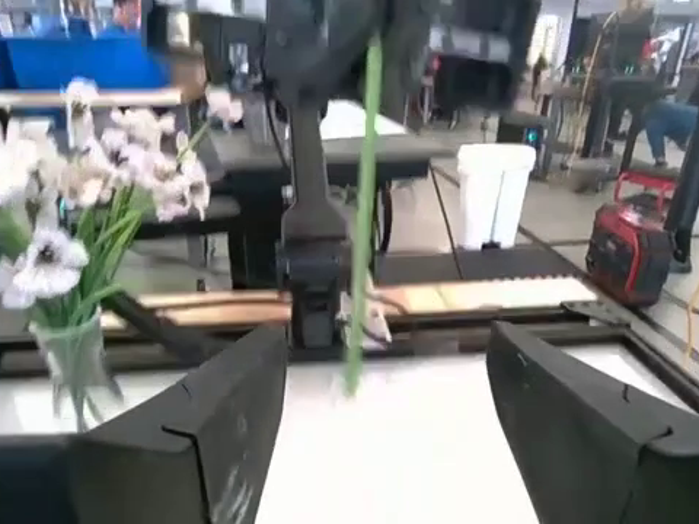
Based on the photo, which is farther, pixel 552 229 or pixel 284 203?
pixel 552 229

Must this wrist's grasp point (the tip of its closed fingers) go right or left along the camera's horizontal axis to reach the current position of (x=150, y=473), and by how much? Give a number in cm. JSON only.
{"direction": "left", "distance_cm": 3.0}

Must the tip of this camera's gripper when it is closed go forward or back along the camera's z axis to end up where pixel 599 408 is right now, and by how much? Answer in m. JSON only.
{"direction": "back", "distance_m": 0.042}

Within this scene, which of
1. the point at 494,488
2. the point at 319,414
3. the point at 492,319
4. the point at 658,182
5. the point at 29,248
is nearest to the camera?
the point at 29,248

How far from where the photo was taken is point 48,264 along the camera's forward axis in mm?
243

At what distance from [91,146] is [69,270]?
0.069 m

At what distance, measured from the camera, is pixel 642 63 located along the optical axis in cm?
384.2

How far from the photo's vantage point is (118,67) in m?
1.763

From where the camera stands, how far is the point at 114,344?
526mm

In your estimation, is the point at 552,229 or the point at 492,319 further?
the point at 552,229

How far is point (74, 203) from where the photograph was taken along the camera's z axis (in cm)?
26.2

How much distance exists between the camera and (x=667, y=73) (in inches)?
148.37

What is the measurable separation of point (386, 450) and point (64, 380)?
26.2 cm

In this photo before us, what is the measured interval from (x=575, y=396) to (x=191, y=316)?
56.6 centimetres

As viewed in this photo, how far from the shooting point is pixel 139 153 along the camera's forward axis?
0.270 meters

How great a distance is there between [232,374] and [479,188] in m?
2.970

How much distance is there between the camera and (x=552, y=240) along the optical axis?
307.0 centimetres

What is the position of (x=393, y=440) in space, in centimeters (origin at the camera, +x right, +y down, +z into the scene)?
(4.0, 15.9, 41.9)

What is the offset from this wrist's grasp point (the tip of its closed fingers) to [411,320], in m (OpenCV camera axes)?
(0.066, 0.053, 0.468)

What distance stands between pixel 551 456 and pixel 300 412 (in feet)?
1.301

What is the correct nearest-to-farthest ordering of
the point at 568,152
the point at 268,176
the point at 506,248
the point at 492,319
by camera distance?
the point at 492,319
the point at 268,176
the point at 506,248
the point at 568,152

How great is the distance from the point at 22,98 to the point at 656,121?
430.1 centimetres

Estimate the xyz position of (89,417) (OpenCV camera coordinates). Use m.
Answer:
(-0.205, 0.122, 0.366)

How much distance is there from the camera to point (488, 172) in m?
2.855

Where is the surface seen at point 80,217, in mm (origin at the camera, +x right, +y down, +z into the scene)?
(-156, -26, 270)

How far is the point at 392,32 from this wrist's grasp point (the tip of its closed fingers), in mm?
156

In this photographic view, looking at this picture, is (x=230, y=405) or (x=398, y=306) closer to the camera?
(x=230, y=405)
